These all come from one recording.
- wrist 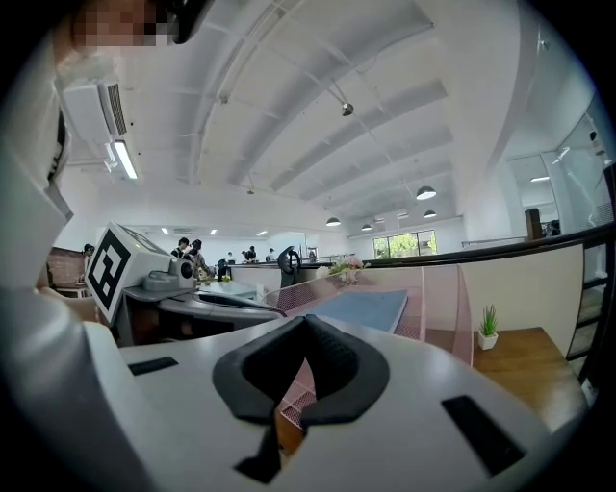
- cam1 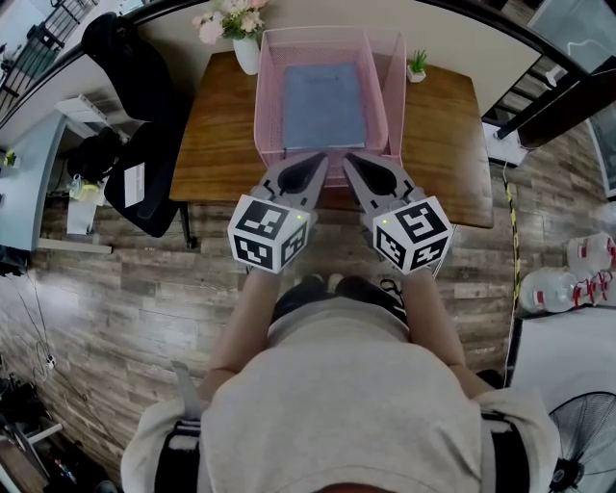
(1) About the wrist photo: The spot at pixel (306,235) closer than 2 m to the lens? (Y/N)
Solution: N
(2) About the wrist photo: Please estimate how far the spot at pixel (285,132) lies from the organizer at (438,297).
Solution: about 3.26 m
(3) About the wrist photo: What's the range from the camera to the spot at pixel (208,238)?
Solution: about 4.33 m
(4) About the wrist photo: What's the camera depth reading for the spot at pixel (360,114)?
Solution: about 2.18 m
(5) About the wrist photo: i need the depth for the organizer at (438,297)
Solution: about 0.42 m
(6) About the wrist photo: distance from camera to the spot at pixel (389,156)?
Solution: about 3.16 m
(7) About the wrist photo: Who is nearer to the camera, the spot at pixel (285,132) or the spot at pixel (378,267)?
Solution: the spot at pixel (378,267)
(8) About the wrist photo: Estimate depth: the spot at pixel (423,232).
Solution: about 4.52 m
